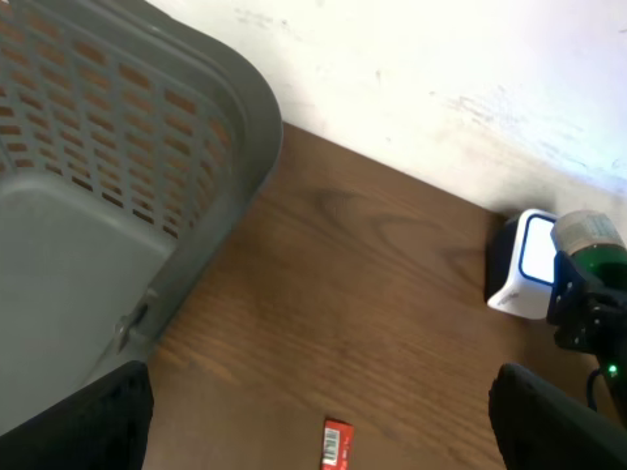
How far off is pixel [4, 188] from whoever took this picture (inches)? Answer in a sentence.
The distance from the camera to pixel [4, 188] comes out to 18.5 inches.
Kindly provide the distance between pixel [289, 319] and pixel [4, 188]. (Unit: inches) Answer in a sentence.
The vector from pixel [289, 319] to pixel [4, 188] has a length of 13.7 inches.
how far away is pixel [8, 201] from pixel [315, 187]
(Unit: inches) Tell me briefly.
As the crow flies, pixel [315, 187] to pixel [8, 201] is 14.0 inches.
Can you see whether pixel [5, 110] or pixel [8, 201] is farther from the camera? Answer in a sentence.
Out of pixel [5, 110] and pixel [8, 201], the one further from the camera is pixel [8, 201].
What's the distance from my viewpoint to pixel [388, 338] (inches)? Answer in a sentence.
Seen from the camera, pixel [388, 338] lies at a depth of 19.9 inches.
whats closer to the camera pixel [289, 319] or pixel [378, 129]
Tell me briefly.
Depth-wise, of pixel [289, 319] and pixel [378, 129], the nearer is pixel [289, 319].
